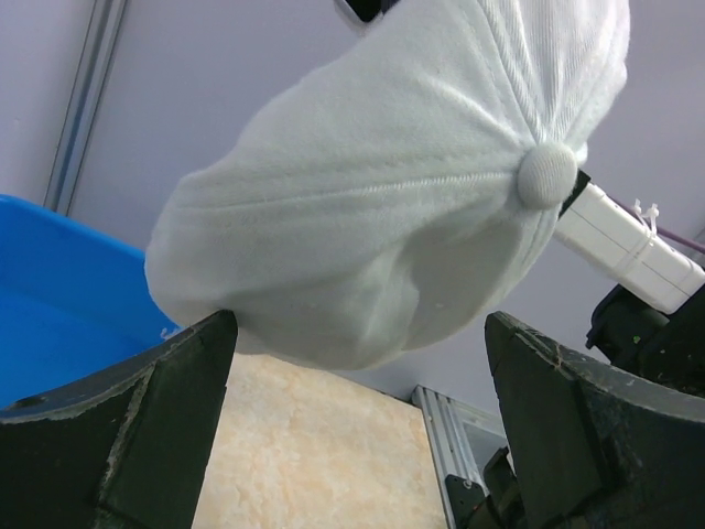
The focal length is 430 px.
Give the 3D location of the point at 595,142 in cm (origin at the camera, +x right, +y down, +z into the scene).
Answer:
(38.2, -19.7, 68.7)

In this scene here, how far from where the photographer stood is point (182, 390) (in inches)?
4.16

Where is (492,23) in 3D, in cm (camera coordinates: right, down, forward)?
(3.7, -6.7, 11.8)

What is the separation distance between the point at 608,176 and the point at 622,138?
6.3 cm

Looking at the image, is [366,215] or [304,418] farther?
[304,418]

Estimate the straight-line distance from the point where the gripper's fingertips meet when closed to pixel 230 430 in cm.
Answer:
50.0

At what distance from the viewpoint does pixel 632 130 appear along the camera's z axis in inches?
26.74

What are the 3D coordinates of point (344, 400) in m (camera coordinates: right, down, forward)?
(-0.024, 0.235, 0.746)

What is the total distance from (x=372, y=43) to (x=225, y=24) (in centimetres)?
59.3

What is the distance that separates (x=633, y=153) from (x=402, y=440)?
0.610 m

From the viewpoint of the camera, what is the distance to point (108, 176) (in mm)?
691

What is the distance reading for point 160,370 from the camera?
3.72 inches

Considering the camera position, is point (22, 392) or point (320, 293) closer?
point (320, 293)

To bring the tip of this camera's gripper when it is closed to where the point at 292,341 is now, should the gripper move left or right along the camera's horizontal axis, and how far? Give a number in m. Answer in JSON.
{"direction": "left", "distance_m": 0.024}

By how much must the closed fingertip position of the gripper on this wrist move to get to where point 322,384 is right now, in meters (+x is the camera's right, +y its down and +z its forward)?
(-0.064, 0.189, 0.606)

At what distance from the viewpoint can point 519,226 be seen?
133 mm

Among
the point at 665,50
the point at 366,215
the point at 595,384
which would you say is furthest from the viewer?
the point at 665,50

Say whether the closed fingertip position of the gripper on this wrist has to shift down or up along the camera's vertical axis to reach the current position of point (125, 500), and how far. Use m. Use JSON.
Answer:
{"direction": "down", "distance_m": 0.025}

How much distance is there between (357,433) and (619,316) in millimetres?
424

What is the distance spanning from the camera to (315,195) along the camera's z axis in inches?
4.74

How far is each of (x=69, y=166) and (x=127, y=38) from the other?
21.8cm

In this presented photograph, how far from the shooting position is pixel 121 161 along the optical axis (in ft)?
2.236

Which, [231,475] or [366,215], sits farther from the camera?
[231,475]

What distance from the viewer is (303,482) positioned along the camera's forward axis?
56.2cm

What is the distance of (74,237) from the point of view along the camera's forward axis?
568 millimetres

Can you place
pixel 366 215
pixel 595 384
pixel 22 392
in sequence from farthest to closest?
pixel 22 392 > pixel 366 215 > pixel 595 384
